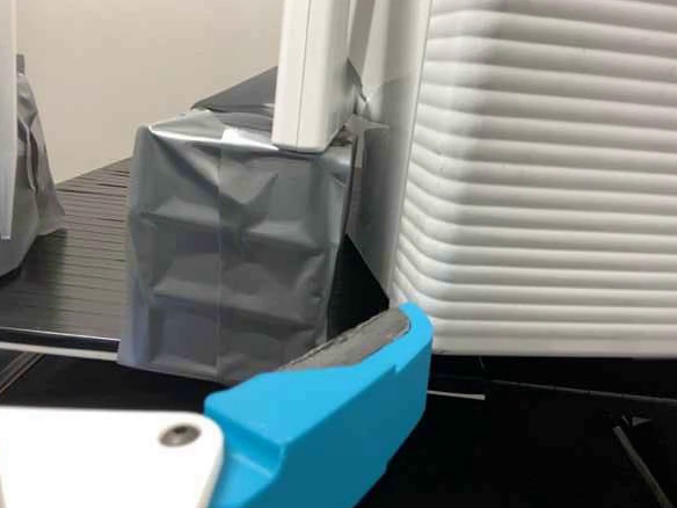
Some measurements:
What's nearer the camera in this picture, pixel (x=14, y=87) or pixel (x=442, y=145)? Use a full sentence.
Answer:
Comparing how far pixel (x=14, y=87) and pixel (x=442, y=145) are from the camera, the nearer is pixel (x=442, y=145).
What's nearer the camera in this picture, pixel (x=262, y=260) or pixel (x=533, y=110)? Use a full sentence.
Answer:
Comparing how far pixel (x=262, y=260) and pixel (x=533, y=110) are from the camera, the nearer is pixel (x=533, y=110).
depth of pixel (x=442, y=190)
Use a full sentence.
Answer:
From the lens, pixel (x=442, y=190) is about 17.7 cm away.
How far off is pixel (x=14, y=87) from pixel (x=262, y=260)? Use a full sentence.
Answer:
The actual distance between pixel (x=262, y=260) and pixel (x=14, y=87) is close to 11.9 cm.
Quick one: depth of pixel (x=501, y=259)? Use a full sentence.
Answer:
The picture puts pixel (x=501, y=259) at a depth of 18.4 cm.
